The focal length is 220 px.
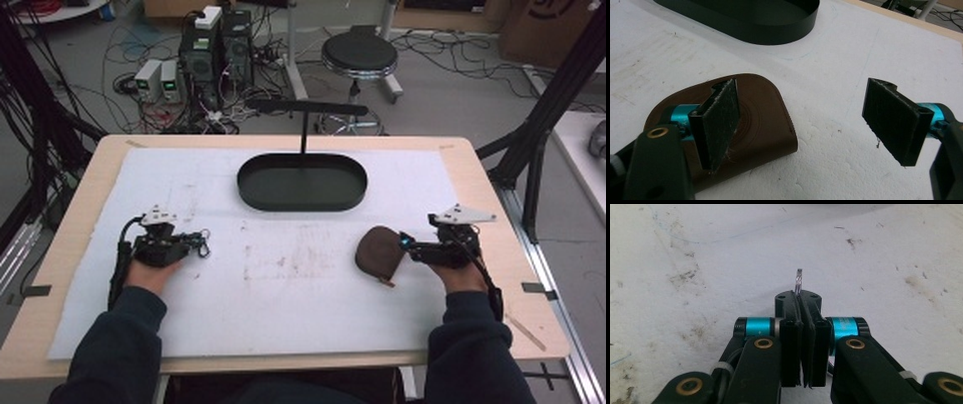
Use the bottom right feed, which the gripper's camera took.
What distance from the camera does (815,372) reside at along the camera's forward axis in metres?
0.080

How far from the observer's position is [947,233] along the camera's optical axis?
0.198 m

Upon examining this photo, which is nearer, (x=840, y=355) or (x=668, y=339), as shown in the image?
(x=840, y=355)

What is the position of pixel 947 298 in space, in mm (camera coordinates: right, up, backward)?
(110, 4, -154)

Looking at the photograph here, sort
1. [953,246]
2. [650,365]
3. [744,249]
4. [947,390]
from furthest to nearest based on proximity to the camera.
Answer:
[953,246], [744,249], [650,365], [947,390]

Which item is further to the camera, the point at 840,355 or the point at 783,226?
the point at 783,226

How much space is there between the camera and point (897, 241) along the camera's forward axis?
17.9 cm

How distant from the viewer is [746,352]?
67mm

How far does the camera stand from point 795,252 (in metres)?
0.153

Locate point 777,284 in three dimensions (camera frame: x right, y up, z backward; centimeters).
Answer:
(-0.5, 1.2, -13.5)

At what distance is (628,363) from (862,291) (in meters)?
0.136

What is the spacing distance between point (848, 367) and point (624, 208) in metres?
0.178

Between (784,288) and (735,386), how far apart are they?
87 millimetres

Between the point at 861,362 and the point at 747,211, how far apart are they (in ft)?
0.476

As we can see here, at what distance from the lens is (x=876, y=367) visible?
6.3 centimetres

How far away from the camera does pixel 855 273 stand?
15.2cm

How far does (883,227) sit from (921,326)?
92 mm

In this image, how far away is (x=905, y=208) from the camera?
0.685 feet

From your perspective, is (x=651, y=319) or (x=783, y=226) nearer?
(x=651, y=319)

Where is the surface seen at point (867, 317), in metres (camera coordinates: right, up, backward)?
(0.049, -0.008, -0.134)

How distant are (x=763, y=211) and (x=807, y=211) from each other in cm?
3.6

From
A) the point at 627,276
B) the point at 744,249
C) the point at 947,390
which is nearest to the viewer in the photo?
the point at 947,390

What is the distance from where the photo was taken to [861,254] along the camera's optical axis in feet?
0.538
